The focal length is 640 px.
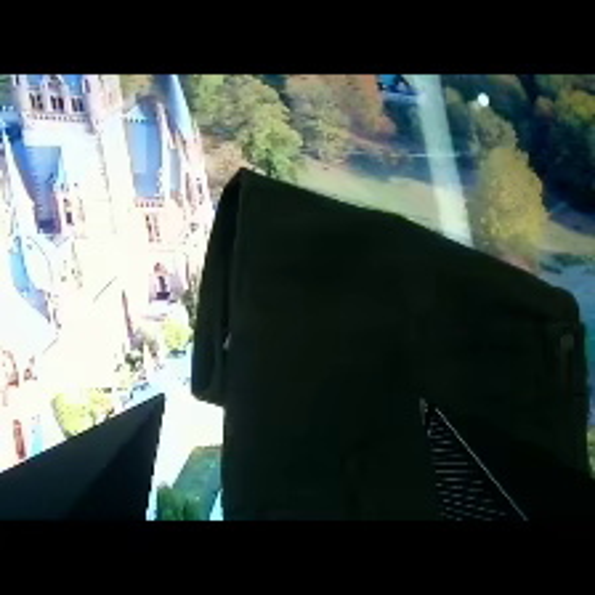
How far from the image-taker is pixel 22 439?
14.73 inches
